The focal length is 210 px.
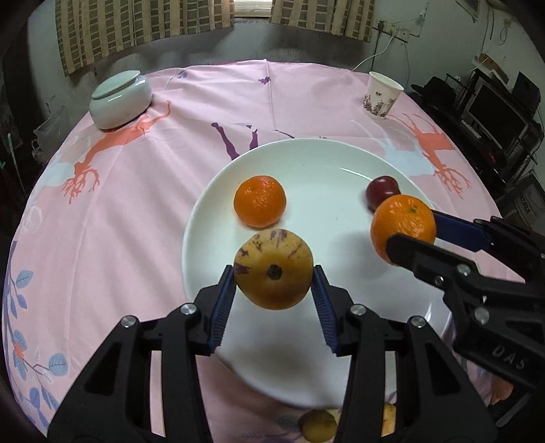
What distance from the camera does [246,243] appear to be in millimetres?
112

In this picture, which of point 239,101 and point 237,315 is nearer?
point 237,315

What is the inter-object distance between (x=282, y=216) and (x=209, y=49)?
3.208 ft

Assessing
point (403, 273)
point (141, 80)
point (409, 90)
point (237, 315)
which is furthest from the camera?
point (409, 90)

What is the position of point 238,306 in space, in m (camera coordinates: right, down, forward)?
(-0.026, 0.070, 0.150)

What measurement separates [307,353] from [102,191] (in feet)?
0.956

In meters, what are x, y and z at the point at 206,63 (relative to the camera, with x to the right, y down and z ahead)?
(-0.315, -0.731, 0.769)

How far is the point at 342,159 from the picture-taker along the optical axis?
0.228 m

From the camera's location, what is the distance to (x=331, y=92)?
0.381 metres

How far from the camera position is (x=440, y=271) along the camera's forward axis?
71 mm

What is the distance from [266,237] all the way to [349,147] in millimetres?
175

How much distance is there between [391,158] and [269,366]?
309 mm

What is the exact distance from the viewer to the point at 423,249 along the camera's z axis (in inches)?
3.25

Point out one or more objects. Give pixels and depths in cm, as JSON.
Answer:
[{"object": "paper cup", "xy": [382, 95], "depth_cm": 29.5}, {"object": "lidded pale green jar", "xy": [119, 99], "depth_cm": 25.0}, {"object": "white plate", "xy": [306, 160], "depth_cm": 22.4}, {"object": "dark red plum", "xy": [382, 188], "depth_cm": 18.6}, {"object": "tangerine", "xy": [260, 201], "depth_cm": 16.8}, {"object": "yellow purple-streaked fruit", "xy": [273, 270], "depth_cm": 10.3}]

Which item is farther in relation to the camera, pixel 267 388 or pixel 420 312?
pixel 420 312

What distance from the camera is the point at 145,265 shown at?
0.164 metres

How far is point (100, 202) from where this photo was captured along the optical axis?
0.641ft

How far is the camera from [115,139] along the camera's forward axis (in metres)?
0.267
